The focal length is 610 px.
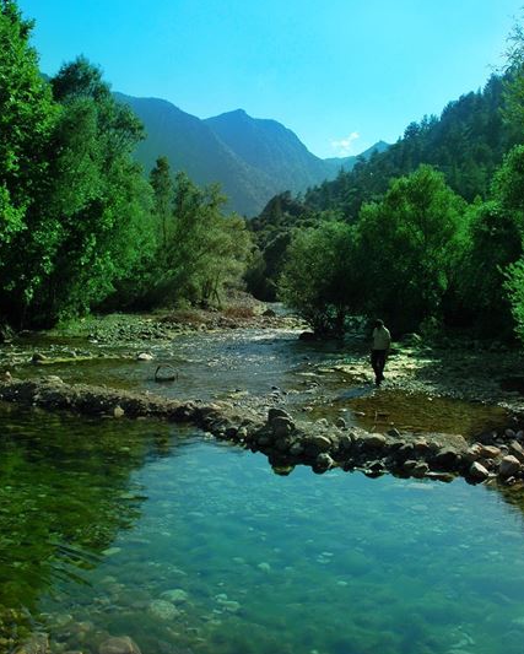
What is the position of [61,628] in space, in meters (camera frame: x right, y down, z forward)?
(-2.15, 3.24, 6.62)

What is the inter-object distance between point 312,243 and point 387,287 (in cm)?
597

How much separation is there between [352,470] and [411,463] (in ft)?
4.00

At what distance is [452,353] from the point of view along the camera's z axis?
3205 centimetres

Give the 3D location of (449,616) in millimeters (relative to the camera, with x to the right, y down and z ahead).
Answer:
(2168, 3344, 7232)

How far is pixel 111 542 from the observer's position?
8.78 m

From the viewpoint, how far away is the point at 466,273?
36.1 meters

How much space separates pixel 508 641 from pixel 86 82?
141 ft

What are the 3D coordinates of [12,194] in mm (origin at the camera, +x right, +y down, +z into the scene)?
(-12618, -6714, 30508)

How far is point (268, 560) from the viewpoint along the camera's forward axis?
27.9 feet

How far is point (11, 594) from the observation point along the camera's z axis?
727 centimetres

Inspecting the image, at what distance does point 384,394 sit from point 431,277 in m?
21.2

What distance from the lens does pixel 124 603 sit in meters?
7.24

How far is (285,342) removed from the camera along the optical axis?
123ft

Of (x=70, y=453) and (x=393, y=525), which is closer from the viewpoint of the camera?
(x=393, y=525)

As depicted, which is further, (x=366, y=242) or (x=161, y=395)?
(x=366, y=242)

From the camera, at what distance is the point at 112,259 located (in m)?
42.7

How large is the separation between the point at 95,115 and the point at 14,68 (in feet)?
22.3

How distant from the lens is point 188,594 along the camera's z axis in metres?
7.52

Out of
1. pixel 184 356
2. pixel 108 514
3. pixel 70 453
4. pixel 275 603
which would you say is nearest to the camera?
pixel 275 603

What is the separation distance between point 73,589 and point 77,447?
6.46 meters

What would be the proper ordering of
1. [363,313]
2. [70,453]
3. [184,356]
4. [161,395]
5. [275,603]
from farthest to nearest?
[363,313], [184,356], [161,395], [70,453], [275,603]

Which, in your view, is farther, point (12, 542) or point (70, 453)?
point (70, 453)
